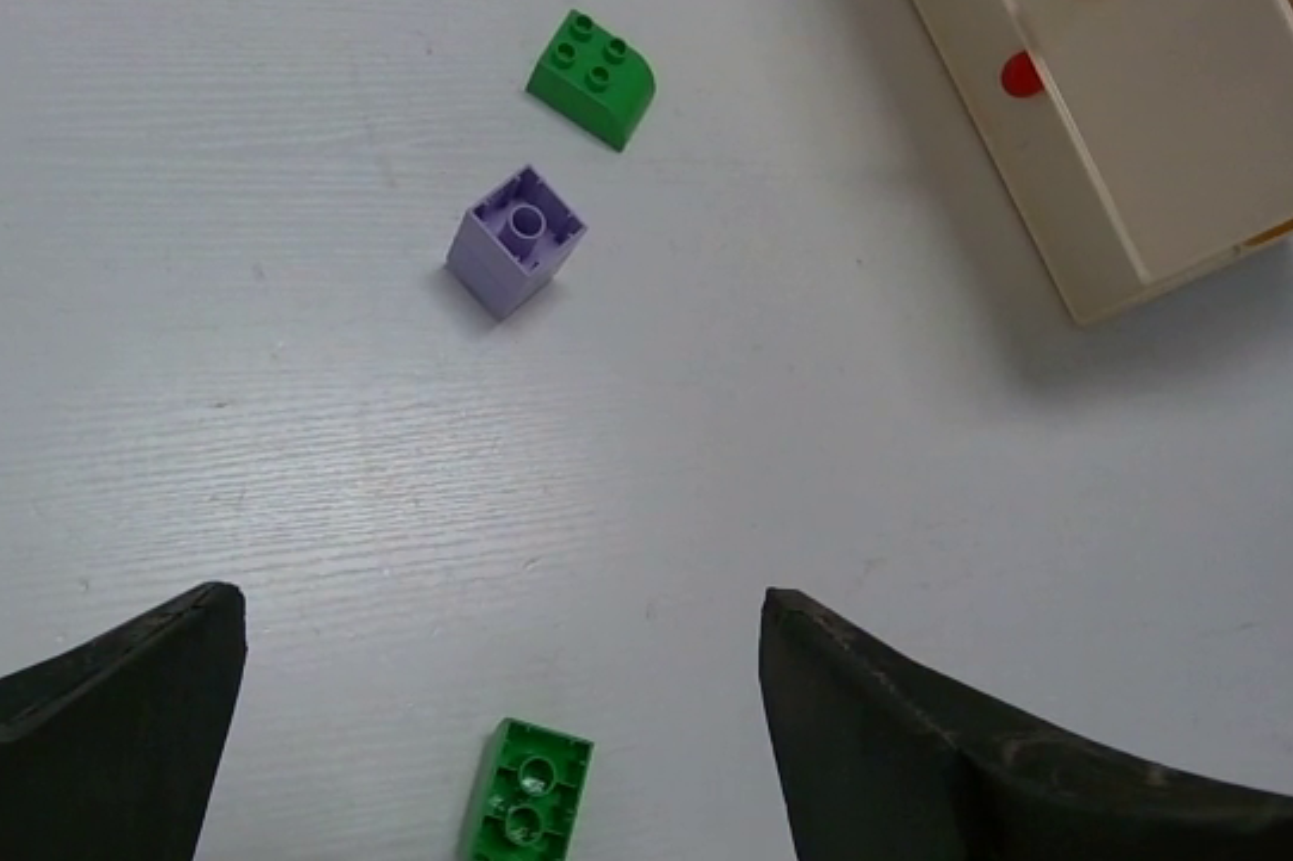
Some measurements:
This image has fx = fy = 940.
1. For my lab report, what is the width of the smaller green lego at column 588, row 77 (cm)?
4.6 cm
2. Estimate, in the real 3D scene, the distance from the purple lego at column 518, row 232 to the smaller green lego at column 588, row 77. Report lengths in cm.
9.2 cm
